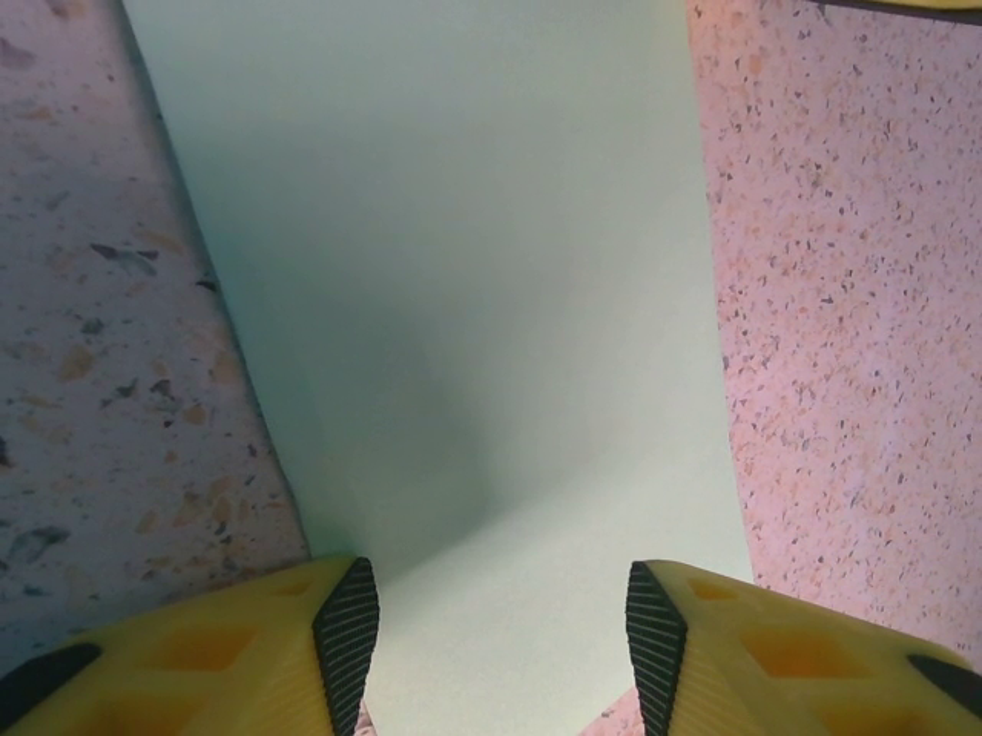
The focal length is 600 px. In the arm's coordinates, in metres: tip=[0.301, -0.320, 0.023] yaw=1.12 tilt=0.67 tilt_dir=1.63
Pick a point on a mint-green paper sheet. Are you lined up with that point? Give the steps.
Mint-green paper sheet: pixel (448, 192)
Spot straight below the gripper: (458, 555)
Error right in the image ≈ -0.001 m
Error up in the image ≈ 0.060 m
Image right, in the arm's axes = (cos(yaw), sin(yaw)) = (cos(1.12), sin(1.12)) = (0.436, 0.900)
Image up, in the arm's axes = (-sin(yaw), cos(yaw)) = (-0.900, 0.436)
Move = error right × image right + error up × image up = -0.001 × (0.436, 0.900) + 0.060 × (-0.900, 0.436) = (-0.054, 0.025) m
Goal = tip + move = (0.301, -0.320) + (-0.054, 0.025) = (0.247, -0.295) m
Distance to move = √((-0.054)² + 0.025²) = 0.060 m
Lined up (within 0.02 m)? 0.060 ≥ 0.02, so no
